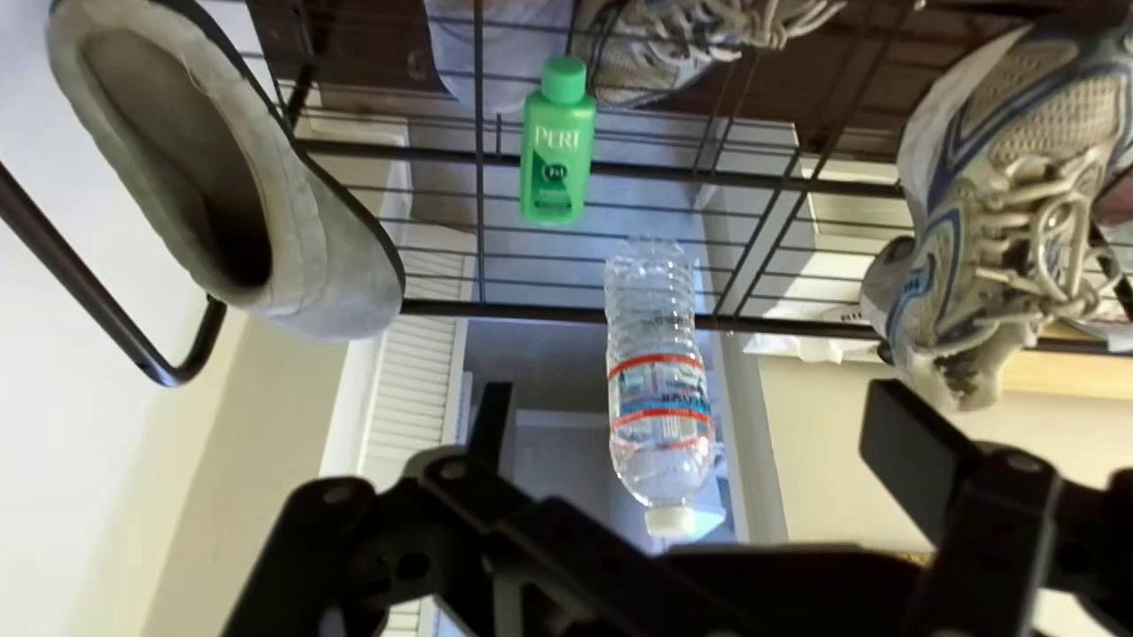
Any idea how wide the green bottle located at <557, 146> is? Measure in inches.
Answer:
1.6 inches.
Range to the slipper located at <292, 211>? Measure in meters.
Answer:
0.345 meters.
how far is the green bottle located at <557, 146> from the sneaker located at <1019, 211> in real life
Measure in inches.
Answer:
9.6 inches.
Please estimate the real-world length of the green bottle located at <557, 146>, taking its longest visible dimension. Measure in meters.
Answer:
0.100 meters.
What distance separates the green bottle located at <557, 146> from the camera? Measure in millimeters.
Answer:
360 millimeters.
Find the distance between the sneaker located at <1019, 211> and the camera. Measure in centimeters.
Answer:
33.8 centimeters.
